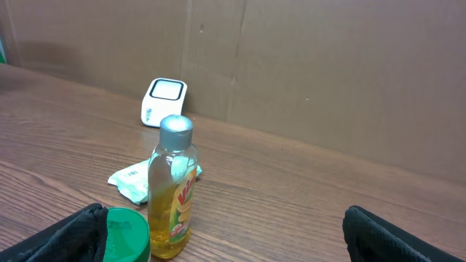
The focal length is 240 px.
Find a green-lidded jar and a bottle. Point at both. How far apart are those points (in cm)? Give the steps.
Green-lidded jar: at (128, 244), depth ~ 18.9 cm
Bottle: at (173, 159), depth ~ 22.4 cm
Difference in the image plane ~ 7.0 cm
Depth difference = 22.4 - 18.9 = 3.5 cm
Total distance = sqrt(difference in the image plane**2 + depth difference**2) = sqrt(7.0**2 + 3.5**2) = 7.8 cm
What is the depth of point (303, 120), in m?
0.60
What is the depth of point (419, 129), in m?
0.54
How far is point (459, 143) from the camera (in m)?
0.53
